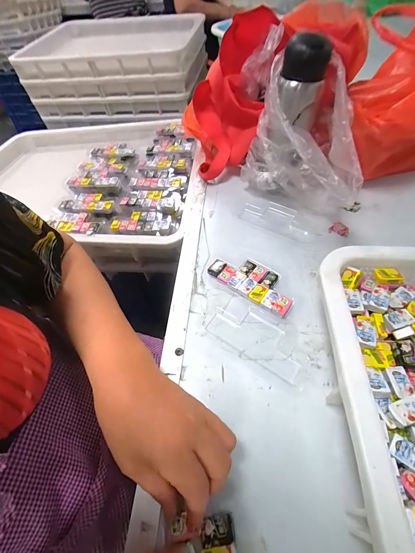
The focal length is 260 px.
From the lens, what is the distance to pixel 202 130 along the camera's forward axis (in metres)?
0.498

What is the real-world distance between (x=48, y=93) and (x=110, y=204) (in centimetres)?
70.1

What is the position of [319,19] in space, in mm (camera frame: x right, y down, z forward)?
(194, -443, 449)

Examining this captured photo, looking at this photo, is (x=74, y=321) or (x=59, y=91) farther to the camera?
(x=59, y=91)

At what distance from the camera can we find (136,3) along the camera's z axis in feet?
4.621

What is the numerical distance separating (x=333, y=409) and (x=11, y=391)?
0.906 ft

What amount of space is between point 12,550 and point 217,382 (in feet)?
0.677

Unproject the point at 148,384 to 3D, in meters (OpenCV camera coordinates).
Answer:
(-0.050, 0.092, 0.221)

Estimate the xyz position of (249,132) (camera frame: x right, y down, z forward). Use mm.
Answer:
(77, -264, 478)

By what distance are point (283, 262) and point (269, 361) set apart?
0.147 m

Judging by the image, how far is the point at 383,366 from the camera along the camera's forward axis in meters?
0.236

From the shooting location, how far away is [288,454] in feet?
0.792

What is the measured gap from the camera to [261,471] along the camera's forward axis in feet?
0.774

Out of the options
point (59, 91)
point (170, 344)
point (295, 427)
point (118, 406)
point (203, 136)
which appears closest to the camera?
point (118, 406)

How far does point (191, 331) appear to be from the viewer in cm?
32.0

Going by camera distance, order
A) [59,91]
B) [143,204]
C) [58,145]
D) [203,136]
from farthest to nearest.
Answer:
1. [59,91]
2. [58,145]
3. [143,204]
4. [203,136]

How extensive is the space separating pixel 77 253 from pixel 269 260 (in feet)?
0.844

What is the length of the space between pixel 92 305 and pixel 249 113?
1.342ft

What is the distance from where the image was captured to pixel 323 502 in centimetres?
22.0

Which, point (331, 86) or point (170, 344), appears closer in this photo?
point (170, 344)

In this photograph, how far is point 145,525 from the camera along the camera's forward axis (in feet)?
0.706

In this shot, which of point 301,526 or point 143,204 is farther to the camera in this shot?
point 143,204

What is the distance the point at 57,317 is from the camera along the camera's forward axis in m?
0.267
